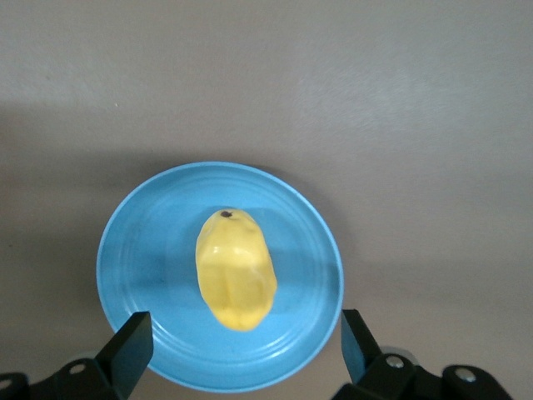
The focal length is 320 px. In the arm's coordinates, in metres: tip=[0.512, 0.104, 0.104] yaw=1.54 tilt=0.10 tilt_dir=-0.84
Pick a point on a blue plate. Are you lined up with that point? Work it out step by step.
Blue plate: at (141, 251)
Where the gripper would land: (256, 278)
Offset right in the image ≈ -0.102 m
Offset up in the image ≈ -0.001 m
Image right, in the arm's axes = (cos(yaw), sin(yaw)) = (cos(1.54), sin(1.54)) = (0.031, 1.000)
Image up, in the arm's axes = (-sin(yaw), cos(yaw)) = (-1.000, 0.031)
Move = offset right · image right + offset up · image up = -0.102 · (0.031, 1.000) + (-0.001) · (-1.000, 0.031) = (-0.002, -0.102) m
Target = tip + move = (0.512, 0.104) + (-0.002, -0.102) = (0.510, 0.002) m
Distance to move = √((-0.002)² + (-0.102)²) = 0.102 m
Lined up (within 0.02 m)? 0.102 ≥ 0.02, so no
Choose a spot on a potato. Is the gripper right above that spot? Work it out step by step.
Potato: at (236, 267)
Where the gripper would land: (256, 278)
Offset right in the image ≈ -0.012 m
Offset up in the image ≈ 0.008 m
Image right, in the arm's axes = (cos(yaw), sin(yaw)) = (cos(1.54), sin(1.54)) = (0.031, 1.000)
Image up, in the arm's axes = (-sin(yaw), cos(yaw)) = (-1.000, 0.031)
Move = offset right · image right + offset up · image up = -0.012 · (0.031, 1.000) + 0.008 · (-1.000, 0.031) = (-0.008, -0.012) m
Target = tip + move = (0.512, 0.104) + (-0.008, -0.012) = (0.504, 0.092) m
Distance to move = √((-0.008)² + (-0.012)²) = 0.014 m
Lined up (within 0.02 m)? 0.014 < 0.02, so yes
